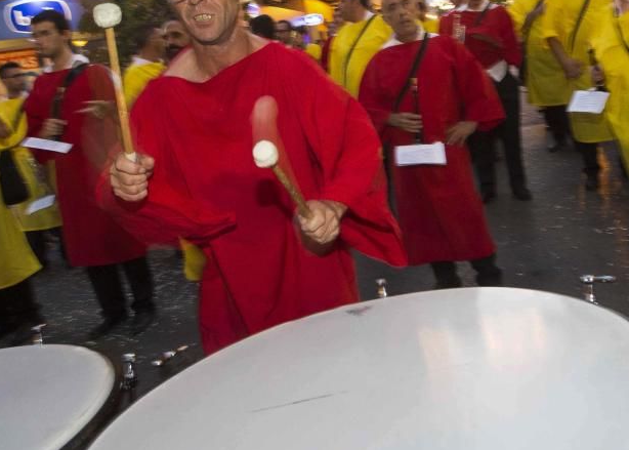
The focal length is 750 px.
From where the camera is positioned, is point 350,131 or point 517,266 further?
point 517,266

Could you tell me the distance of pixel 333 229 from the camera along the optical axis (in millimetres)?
1642

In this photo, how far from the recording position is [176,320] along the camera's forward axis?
4.70 meters

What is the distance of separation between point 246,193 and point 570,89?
581 cm

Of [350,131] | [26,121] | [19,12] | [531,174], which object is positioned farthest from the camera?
[19,12]

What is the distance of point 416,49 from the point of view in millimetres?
3800

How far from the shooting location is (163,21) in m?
6.24

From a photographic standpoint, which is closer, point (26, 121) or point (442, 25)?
point (26, 121)

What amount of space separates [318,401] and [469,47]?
221 inches

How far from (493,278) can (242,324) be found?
7.12 feet

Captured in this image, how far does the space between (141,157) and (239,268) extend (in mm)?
414

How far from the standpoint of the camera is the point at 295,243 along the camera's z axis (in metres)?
1.99

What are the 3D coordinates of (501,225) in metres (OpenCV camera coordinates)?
(1.36, 0.00, 5.62)

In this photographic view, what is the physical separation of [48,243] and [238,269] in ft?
22.3

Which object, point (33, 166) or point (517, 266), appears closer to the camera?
point (517, 266)

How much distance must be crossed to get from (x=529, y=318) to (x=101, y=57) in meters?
1.19

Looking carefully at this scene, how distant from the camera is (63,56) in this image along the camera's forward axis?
14.0 feet

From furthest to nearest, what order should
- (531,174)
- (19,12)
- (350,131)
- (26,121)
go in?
(19,12) > (531,174) > (26,121) > (350,131)

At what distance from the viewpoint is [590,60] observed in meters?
5.46

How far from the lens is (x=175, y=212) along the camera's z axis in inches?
72.3

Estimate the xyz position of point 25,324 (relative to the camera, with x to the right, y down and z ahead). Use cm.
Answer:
(-193, 66, 491)

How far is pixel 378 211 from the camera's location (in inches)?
71.6

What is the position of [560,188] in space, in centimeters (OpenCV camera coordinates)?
(204, -31, 642)
